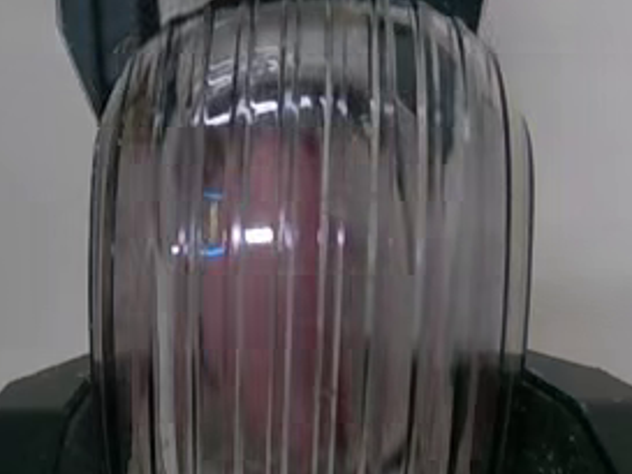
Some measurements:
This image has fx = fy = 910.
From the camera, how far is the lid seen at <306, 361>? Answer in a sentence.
I'd estimate 78 millimetres.
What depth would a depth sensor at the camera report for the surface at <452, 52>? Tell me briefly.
87 millimetres, roughly.
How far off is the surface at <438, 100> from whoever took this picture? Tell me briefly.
Estimated at 84 millimetres.
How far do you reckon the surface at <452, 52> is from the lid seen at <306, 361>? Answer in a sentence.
It comes to 32 millimetres.
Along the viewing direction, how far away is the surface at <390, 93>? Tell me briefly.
Roughly 83 millimetres.
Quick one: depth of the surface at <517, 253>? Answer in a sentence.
Its depth is about 86 millimetres.
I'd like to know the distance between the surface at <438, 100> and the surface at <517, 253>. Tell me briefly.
16 millimetres or so.
